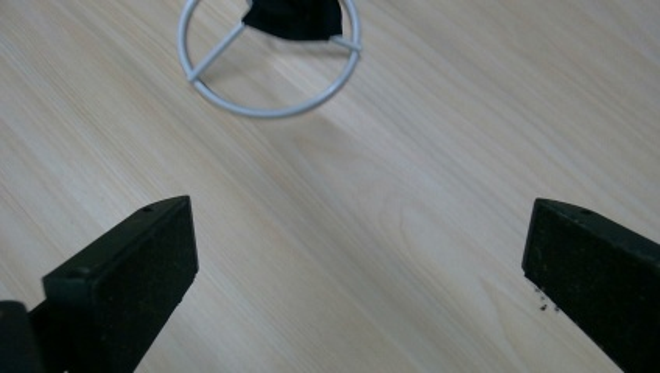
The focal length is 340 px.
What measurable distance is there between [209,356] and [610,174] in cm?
29.7

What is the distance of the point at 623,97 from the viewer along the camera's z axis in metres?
0.25

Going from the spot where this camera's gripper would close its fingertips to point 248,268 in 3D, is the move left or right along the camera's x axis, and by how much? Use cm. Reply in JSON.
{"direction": "left", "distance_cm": 6.1}

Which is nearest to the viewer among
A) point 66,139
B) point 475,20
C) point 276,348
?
point 276,348

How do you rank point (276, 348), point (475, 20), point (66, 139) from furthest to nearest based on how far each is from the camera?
point (475, 20) > point (66, 139) > point (276, 348)

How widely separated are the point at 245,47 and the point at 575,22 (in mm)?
258

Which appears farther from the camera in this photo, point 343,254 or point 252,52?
point 252,52

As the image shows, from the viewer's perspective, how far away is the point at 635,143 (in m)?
0.24

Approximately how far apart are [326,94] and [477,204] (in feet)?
0.43

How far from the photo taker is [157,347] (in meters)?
0.21

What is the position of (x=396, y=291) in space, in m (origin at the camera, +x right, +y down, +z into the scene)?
(0.043, 0.068, 0.219)

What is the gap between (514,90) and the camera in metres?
0.25

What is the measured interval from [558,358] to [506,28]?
23.7 centimetres

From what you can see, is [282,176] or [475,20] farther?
[475,20]

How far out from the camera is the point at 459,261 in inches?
8.80

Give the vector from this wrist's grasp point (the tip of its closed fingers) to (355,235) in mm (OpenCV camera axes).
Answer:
(9, 26, 113)

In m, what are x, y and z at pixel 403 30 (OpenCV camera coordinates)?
(0.057, -0.120, 0.259)

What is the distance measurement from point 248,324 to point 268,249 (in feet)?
0.16

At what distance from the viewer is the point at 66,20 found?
256 mm

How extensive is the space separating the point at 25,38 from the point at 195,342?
0.26m

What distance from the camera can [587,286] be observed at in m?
0.07

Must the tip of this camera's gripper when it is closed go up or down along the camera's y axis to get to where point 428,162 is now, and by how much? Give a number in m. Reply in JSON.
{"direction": "up", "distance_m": 0.023}

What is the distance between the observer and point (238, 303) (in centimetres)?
21.4

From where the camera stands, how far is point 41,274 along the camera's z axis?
21.4 cm

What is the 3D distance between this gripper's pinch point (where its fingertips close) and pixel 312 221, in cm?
11.7

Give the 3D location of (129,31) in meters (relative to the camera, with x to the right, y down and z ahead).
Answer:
(-0.151, -0.117, 0.254)
